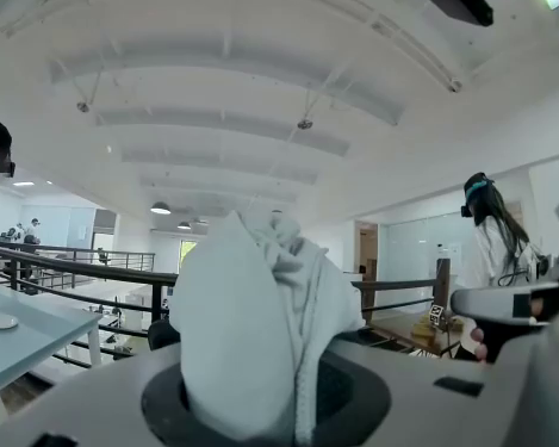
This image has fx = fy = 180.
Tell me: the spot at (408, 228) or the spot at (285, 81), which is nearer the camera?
The spot at (285, 81).
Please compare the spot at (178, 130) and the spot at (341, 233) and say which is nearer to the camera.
The spot at (178, 130).
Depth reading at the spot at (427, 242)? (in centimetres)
331 cm.
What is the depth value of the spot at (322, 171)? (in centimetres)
451 cm.
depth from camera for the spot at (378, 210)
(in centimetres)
312 cm.
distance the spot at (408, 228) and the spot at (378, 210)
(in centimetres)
135 cm.
